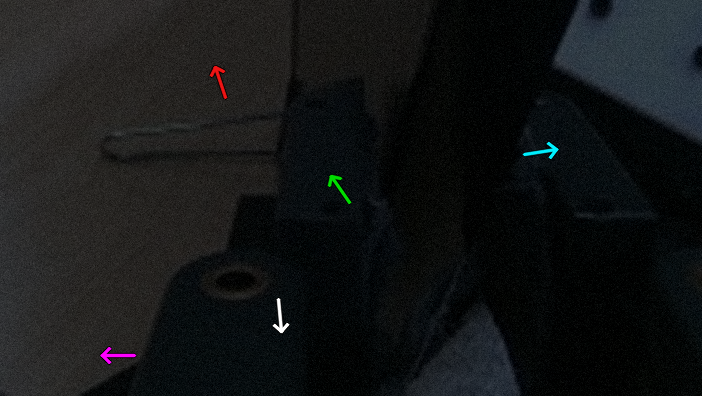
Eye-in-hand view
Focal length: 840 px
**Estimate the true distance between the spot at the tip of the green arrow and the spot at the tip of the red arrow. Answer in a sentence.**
The distance of the spot at the tip of the green arrow from the spot at the tip of the red arrow is about 27.1 cm.

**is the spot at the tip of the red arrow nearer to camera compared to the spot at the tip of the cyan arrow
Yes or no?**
no

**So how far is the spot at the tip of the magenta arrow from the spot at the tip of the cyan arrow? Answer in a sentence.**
The segment joining the spot at the tip of the magenta arrow and the spot at the tip of the cyan arrow has a length of 20.7 cm.

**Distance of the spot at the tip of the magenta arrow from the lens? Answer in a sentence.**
In this image, the depth of the spot at the tip of the magenta arrow is roughly 26.5 cm.

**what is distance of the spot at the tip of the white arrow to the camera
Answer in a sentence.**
The camera is separated from the spot at the tip of the white arrow by 6.8 cm.

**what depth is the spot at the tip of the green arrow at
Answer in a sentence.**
The distance from the camera to the spot at the tip of the green arrow comes out to 8.8 cm.

